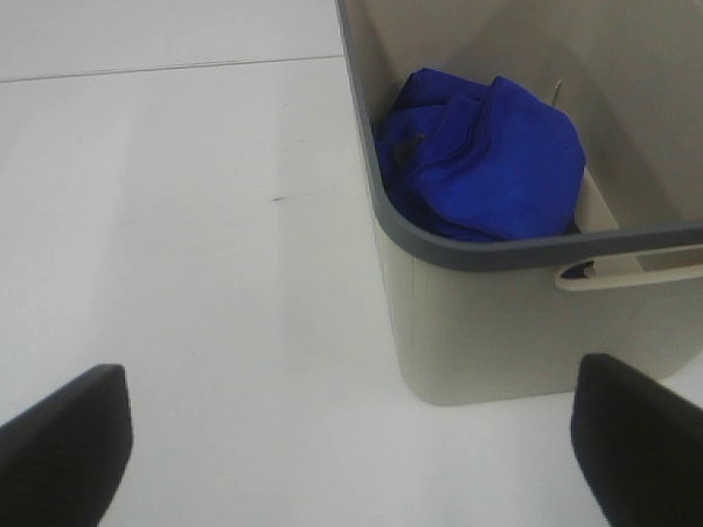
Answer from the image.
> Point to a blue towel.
(487, 153)
